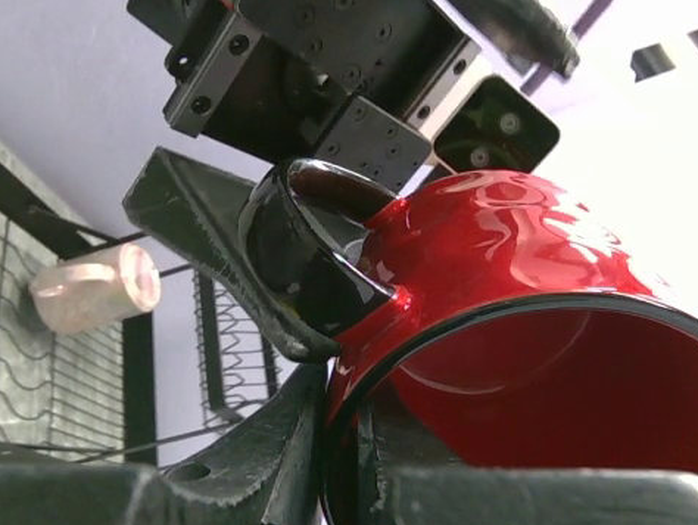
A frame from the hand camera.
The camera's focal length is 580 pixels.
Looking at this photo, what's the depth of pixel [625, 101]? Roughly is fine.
0.90 m
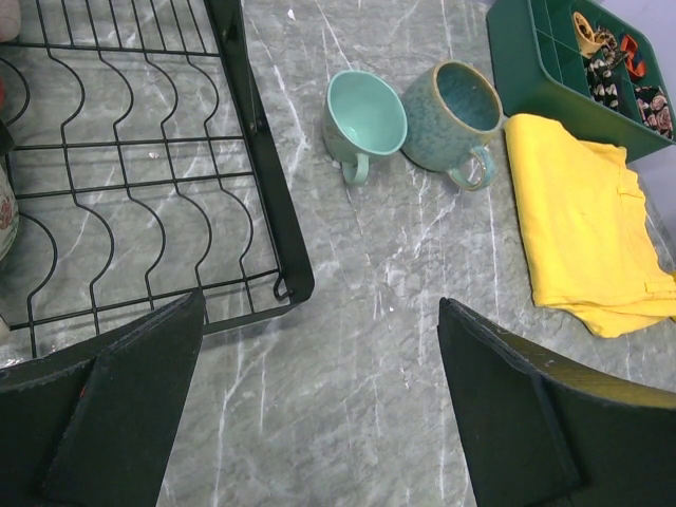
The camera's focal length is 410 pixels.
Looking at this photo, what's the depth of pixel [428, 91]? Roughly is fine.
0.41 m
